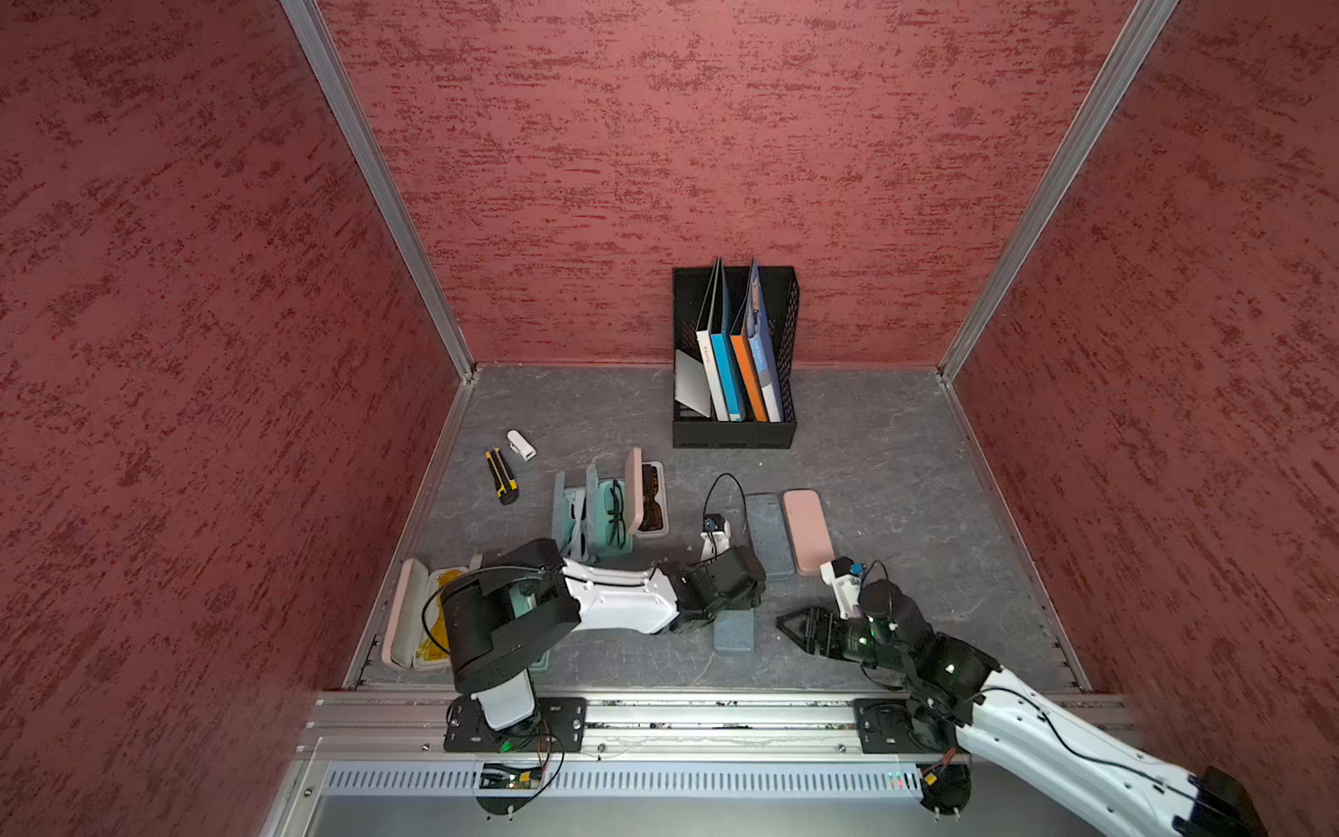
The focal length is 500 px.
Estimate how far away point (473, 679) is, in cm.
44.3
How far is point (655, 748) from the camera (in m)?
0.74
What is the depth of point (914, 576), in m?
0.91
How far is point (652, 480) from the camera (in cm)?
102.1
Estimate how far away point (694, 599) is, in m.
0.65
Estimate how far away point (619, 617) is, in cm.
54.5
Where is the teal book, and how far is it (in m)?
(734, 388), 0.963 m
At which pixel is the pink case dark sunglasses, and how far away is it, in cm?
(646, 495), 99.2 cm
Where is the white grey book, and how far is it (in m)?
(720, 406), 1.000 m
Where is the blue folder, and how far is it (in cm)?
(770, 384), 94.6 cm
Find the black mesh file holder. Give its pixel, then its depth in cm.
(688, 432), 104.1 cm
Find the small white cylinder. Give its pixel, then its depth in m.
(517, 443), 1.052 m
